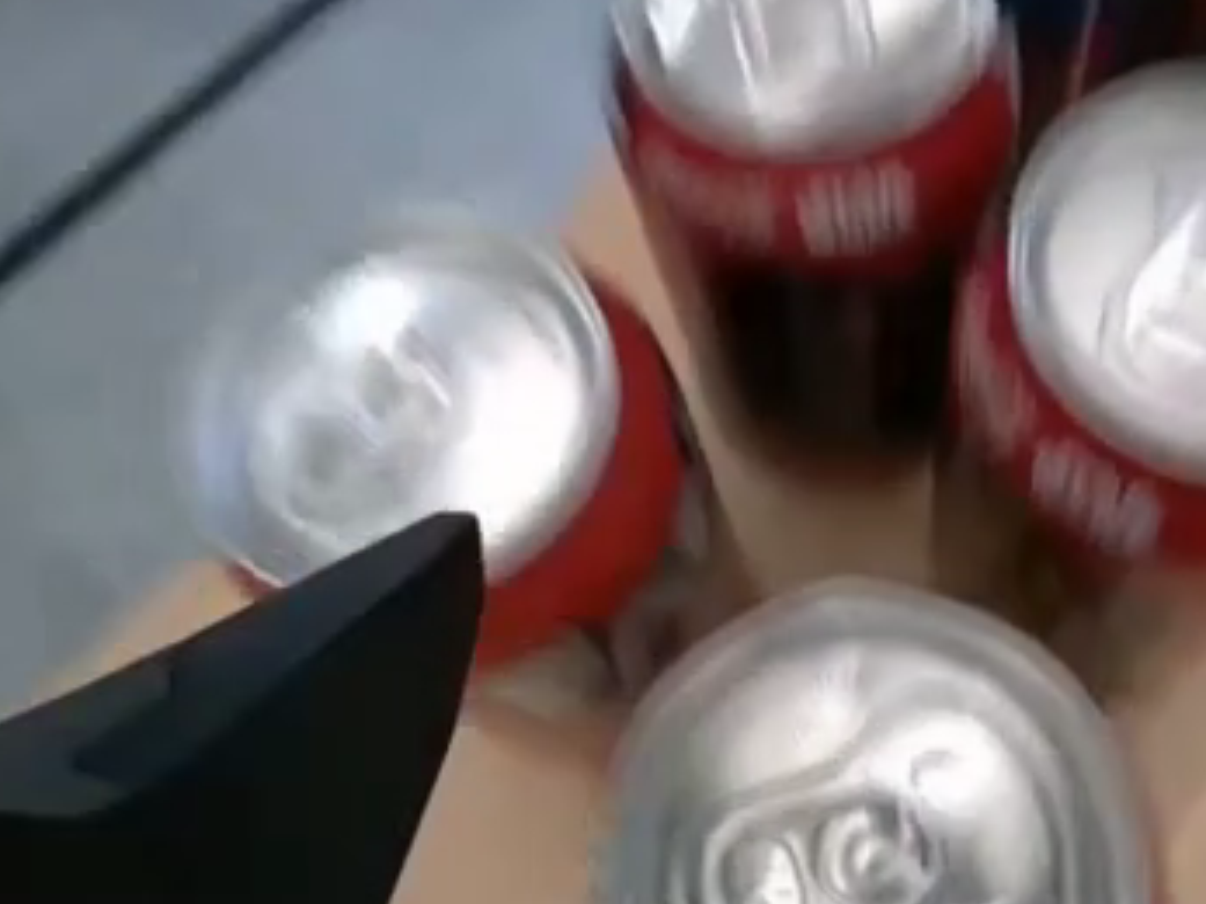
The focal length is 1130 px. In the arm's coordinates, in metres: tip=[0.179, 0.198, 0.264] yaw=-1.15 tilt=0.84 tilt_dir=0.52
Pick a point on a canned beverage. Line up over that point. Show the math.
Canned beverage: at (811, 39)
Spot straight below the gripper: (897, 832)
Offset right in the image ≈ -0.004 m
Offset up in the image ≈ 0.072 m
Image right, in the arm's axes = (cos(yaw), sin(yaw)) = (cos(-1.15), sin(-1.15)) = (0.408, -0.913)
Image up, in the arm's axes = (-sin(yaw), cos(yaw)) = (0.913, 0.408)
Move = offset right * image right + offset up * image up = -0.004 * (0.408, -0.913) + 0.072 * (0.913, 0.408) = (0.064, 0.033) m
Goal = tip + move = (0.179, 0.198) + (0.064, 0.033) = (0.243, 0.231) m
Distance to move = sqrt(0.064^2 + 0.033^2) = 0.072 m
Lined up before the move (within 0.02 m)? 0.072 >= 0.02, so no
